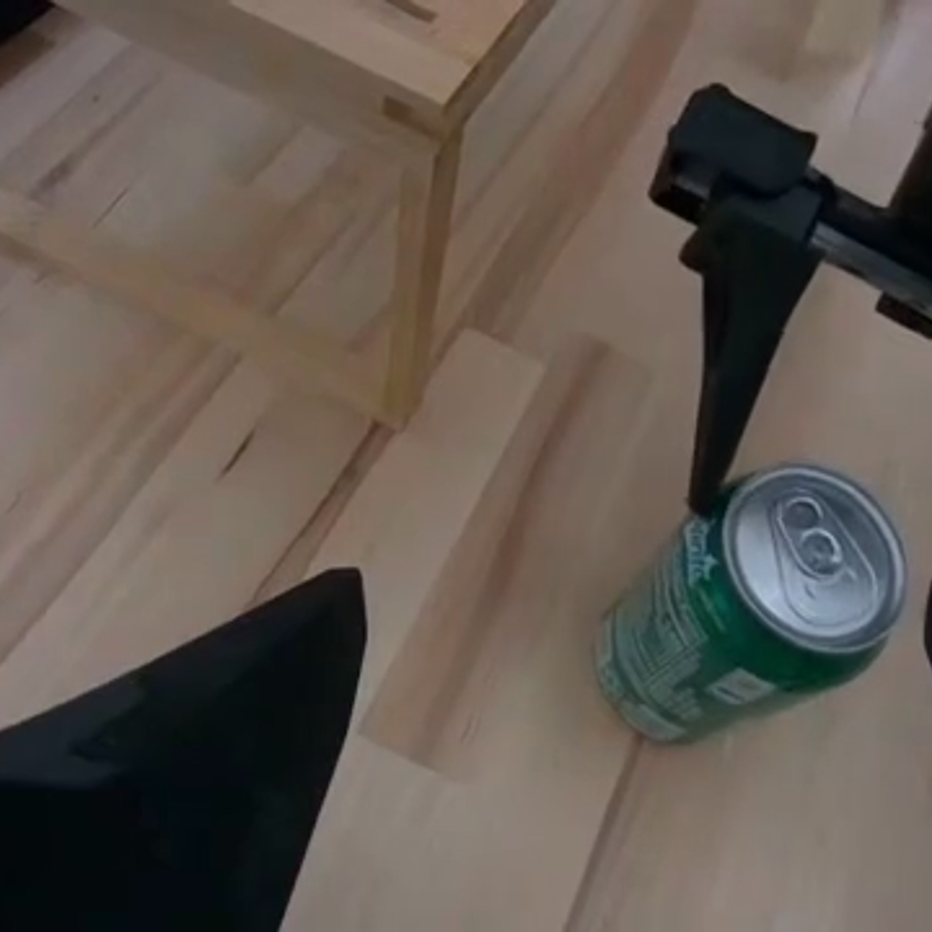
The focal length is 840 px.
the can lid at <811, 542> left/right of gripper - Right
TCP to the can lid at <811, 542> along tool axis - 10.9 cm
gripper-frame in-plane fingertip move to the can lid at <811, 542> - Right 4.9 cm, down 3.8 cm
